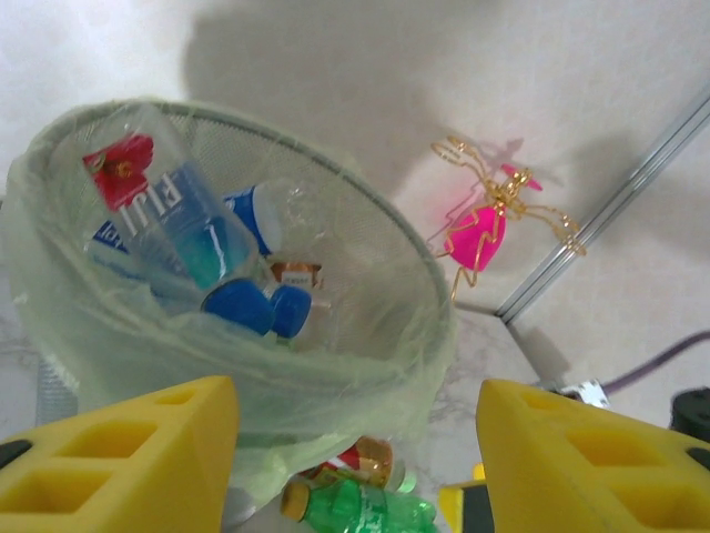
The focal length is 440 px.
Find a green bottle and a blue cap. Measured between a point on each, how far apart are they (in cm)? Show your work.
Green bottle: at (346, 505), depth ~ 40.1 cm
Blue cap: at (237, 300), depth ~ 21.5 cm
Gap in the image plane ~ 21.3 cm
Depth gap = 40.1 - 21.5 = 18.6 cm
Straight-line distance = sqrt(gap in the image plane**2 + depth gap**2) = sqrt(21.3**2 + 18.6**2) = 28.3 cm
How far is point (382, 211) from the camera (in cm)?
37.9
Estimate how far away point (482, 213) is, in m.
0.71
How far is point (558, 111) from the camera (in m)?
0.69
